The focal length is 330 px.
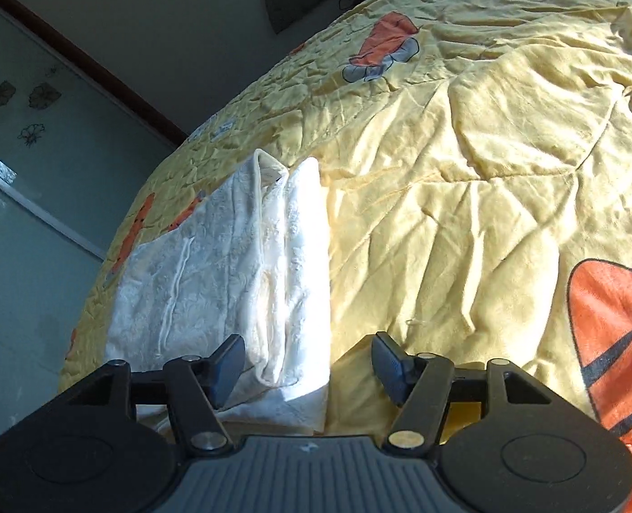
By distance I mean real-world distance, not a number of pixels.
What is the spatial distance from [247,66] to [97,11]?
33.13 inches

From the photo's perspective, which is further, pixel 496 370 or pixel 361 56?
pixel 361 56

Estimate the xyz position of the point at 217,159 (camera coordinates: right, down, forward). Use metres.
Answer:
(-0.151, -0.150, 0.492)

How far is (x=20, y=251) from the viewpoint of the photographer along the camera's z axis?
2.581 ft

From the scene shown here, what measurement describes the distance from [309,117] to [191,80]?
138.4cm

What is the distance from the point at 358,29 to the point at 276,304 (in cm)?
48.7

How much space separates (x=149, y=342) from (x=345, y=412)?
20.0cm

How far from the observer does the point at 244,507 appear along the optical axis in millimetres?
39

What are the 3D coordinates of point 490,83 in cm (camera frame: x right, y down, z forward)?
(11.9, -11.8, 18.6)

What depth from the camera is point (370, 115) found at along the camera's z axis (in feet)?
0.88

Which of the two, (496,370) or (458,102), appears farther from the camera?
(458,102)

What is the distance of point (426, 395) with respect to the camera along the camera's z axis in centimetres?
7.4

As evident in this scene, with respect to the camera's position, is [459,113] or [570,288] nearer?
[570,288]

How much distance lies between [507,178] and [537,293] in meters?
0.07

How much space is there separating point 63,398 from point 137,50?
1.75 m

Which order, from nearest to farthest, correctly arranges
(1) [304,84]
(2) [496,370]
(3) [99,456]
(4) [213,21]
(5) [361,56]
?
(3) [99,456], (2) [496,370], (5) [361,56], (1) [304,84], (4) [213,21]

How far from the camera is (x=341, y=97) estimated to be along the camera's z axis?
0.33m

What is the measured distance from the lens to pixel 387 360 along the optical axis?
11.4cm

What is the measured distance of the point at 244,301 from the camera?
20.2cm

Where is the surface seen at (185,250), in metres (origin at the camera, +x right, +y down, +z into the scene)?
(-0.122, -0.006, 0.300)

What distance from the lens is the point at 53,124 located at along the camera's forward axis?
1032 millimetres

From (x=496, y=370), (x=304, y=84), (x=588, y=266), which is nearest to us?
(x=496, y=370)

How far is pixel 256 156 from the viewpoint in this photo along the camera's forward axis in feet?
0.87
